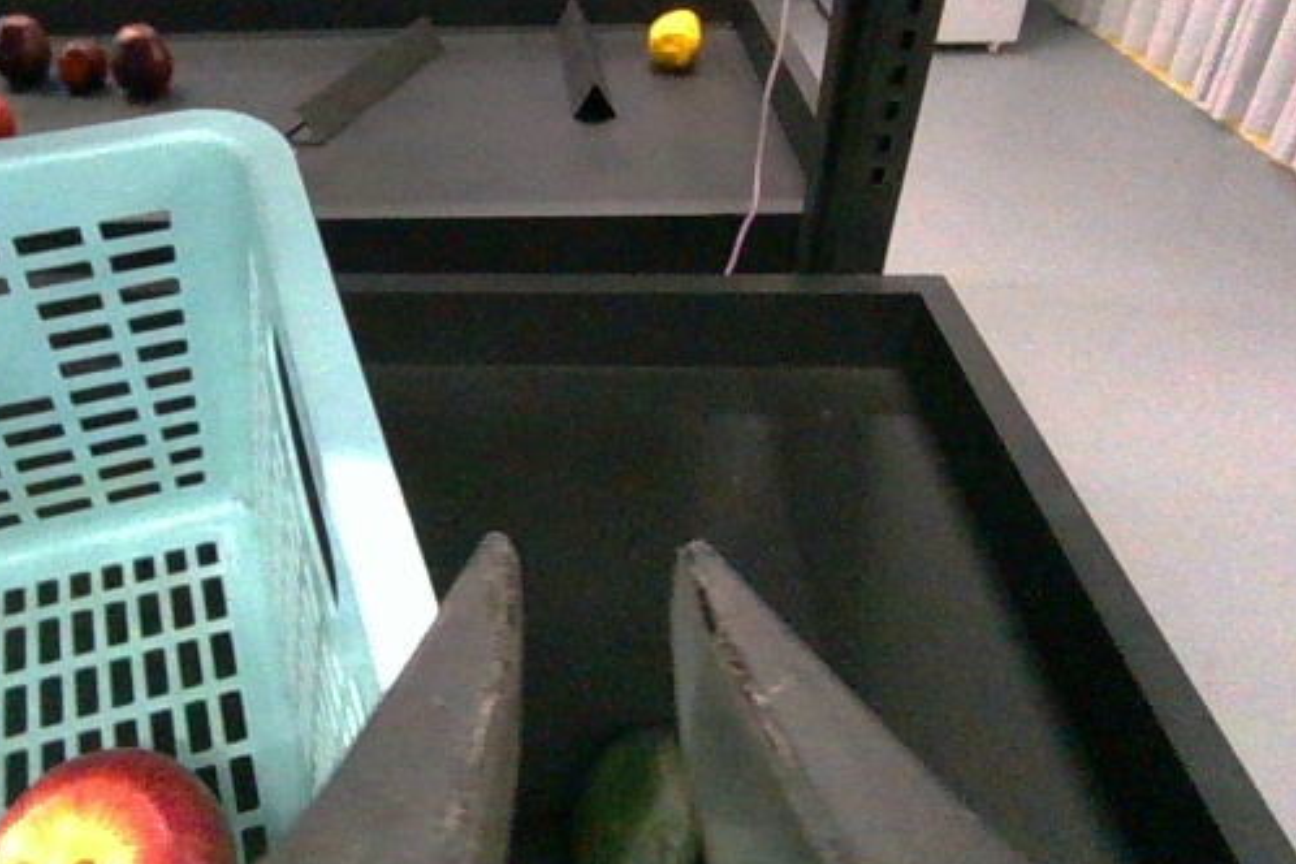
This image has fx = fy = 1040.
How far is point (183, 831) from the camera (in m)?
0.322
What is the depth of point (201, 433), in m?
0.454
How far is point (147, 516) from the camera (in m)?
0.473
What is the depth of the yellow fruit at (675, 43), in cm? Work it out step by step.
True span ≈ 8.4 cm
Opposite edges: (675, 9), (675, 74)
Span in pixels = 74 - 9 = 65 px
Distance from the camera = focal length * true span / span in pixels = 1040 * 8.4 / 65 = 134.4 cm
